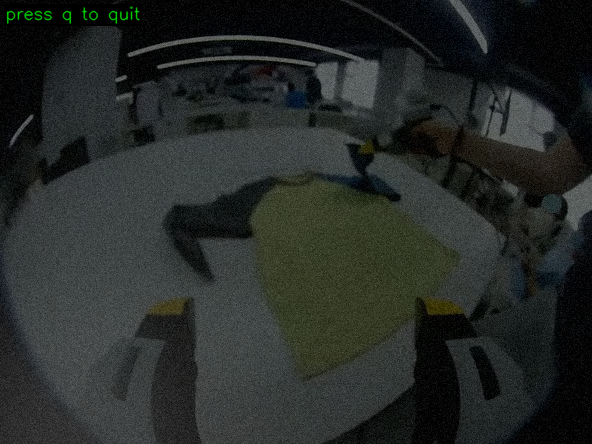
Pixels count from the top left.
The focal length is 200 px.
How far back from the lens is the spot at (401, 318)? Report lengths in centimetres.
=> 22.2cm, roughly.
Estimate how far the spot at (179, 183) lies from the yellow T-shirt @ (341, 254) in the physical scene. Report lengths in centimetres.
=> They're about 44.8cm apart.
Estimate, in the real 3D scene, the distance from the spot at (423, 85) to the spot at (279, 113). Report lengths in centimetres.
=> Looks like 390.5cm.
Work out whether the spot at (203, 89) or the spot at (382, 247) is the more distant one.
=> My answer is the spot at (203, 89).
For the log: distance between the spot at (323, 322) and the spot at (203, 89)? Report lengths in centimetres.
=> They're about 602.8cm apart.
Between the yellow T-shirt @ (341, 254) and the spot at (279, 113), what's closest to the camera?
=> Should be the yellow T-shirt @ (341, 254).
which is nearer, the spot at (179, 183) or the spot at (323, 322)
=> Should be the spot at (323, 322).
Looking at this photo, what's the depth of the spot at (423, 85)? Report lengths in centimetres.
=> Approximately 328.6cm.
